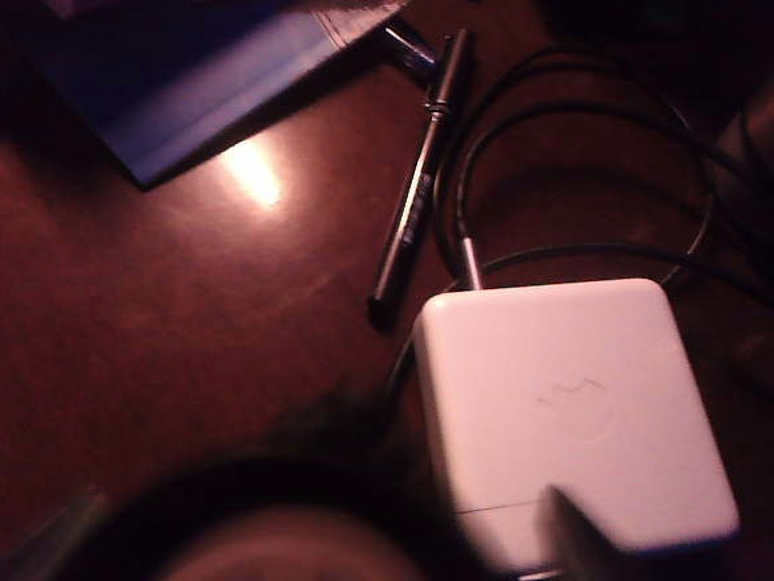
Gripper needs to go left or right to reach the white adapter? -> right
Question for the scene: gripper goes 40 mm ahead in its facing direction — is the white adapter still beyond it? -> Yes
